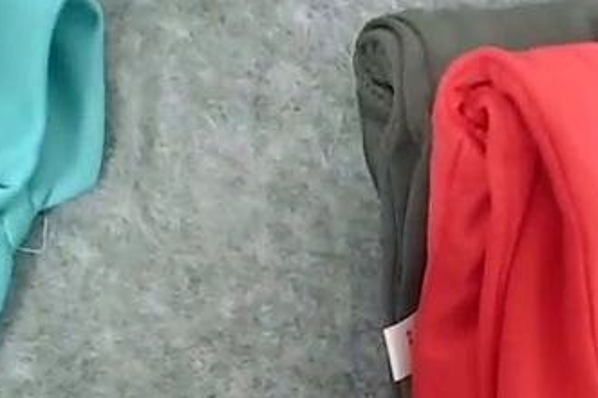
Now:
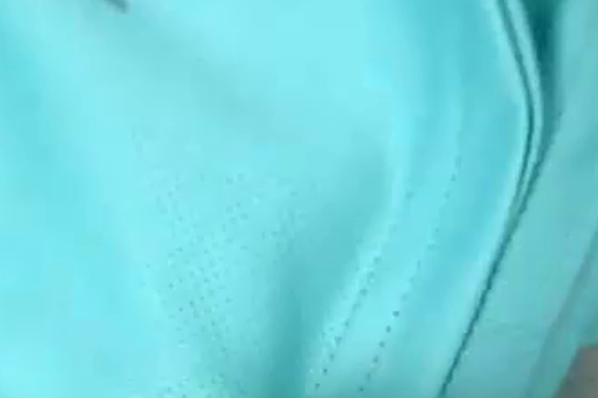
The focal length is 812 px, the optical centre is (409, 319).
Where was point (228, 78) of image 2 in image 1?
out of view
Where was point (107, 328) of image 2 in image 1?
out of view
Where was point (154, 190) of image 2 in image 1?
out of view
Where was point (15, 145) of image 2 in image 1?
out of view
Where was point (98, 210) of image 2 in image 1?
out of view
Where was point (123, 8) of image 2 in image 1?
out of view
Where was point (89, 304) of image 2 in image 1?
out of view
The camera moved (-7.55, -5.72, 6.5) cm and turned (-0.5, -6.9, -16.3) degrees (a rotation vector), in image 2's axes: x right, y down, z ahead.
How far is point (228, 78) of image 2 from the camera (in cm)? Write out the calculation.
In image 1: out of view, so can't triangulate
Depth by eye ~ 12.5 cm
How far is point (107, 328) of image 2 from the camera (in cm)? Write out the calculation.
In image 1: out of view, so can't triangulate
Depth by eye ~ 12.5 cm
